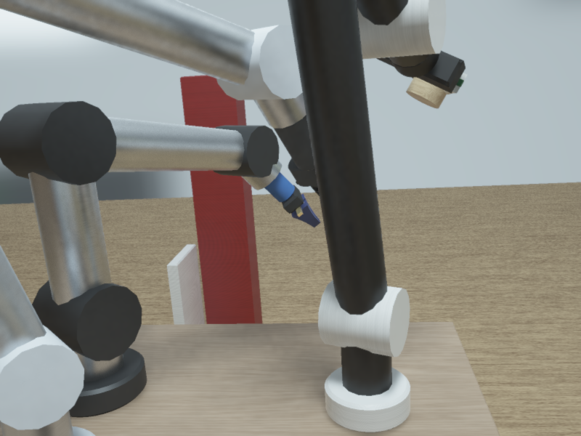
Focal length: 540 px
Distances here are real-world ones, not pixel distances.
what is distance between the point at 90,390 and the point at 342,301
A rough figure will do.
About 0.33 m
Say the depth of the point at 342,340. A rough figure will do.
About 0.59 m
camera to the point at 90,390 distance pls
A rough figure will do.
About 0.65 m
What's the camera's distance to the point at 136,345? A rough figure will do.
About 0.83 m
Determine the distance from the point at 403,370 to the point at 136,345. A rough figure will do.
About 0.40 m
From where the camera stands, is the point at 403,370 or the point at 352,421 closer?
The point at 352,421
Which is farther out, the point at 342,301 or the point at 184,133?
The point at 184,133
